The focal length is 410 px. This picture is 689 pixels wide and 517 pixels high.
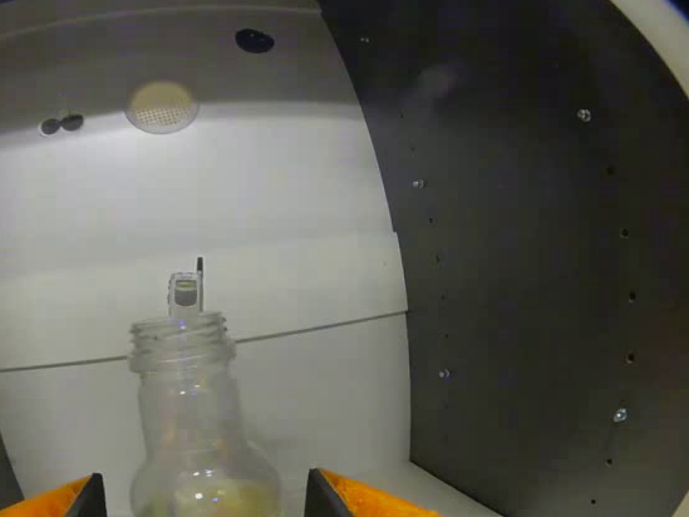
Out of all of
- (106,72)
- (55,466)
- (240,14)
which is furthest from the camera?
(240,14)

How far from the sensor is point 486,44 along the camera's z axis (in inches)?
8.00

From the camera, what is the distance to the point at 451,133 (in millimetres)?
257

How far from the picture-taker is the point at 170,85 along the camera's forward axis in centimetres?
29.6

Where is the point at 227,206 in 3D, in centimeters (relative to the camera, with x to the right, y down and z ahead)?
(-8.8, -4.7, 29.9)

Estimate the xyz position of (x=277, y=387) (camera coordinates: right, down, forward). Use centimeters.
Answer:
(-4.8, 11.3, 29.4)

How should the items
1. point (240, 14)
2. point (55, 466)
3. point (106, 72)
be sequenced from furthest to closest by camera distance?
point (240, 14)
point (106, 72)
point (55, 466)

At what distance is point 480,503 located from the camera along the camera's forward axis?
0.814 feet

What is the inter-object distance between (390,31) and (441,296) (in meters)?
0.24

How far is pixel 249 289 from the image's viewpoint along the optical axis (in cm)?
29.5

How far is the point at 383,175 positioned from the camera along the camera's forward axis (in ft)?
1.14

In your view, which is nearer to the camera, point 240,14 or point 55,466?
point 55,466

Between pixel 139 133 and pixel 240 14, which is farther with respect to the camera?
pixel 240 14

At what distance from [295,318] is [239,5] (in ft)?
1.20

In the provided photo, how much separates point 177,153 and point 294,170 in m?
0.10

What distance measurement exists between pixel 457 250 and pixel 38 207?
0.31 metres

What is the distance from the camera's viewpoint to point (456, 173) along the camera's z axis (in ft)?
0.86

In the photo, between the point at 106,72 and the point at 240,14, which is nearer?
the point at 106,72

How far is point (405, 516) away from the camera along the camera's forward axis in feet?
0.33

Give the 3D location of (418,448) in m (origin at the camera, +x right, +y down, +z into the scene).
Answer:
(0.080, 0.189, 0.328)

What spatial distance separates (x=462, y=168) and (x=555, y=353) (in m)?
0.14

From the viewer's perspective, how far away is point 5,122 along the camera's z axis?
0.757 ft

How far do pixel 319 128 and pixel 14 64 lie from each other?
296mm
